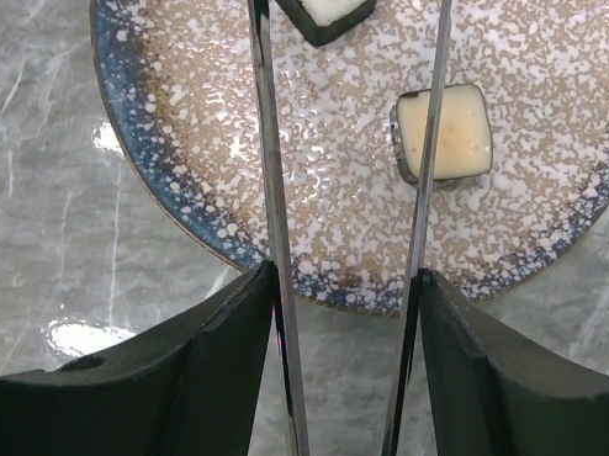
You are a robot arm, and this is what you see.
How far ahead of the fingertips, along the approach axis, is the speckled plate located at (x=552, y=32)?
160 mm.

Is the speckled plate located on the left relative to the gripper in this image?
Nope.

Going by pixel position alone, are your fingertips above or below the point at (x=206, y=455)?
Above.

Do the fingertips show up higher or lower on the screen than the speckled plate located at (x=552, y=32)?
Lower.

